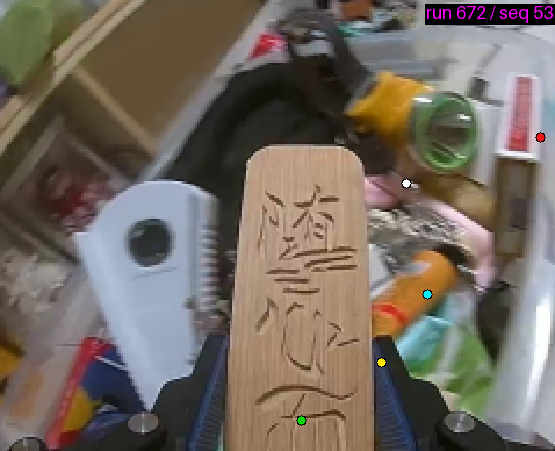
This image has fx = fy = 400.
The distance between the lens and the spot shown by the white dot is 10 inches.
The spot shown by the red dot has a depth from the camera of 6 inches.
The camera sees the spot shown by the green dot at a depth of 4 inches.
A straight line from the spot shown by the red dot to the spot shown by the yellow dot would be 5 inches long.
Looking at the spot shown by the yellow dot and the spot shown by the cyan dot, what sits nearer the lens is the spot shown by the yellow dot.
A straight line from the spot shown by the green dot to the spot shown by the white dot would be 7 inches long.
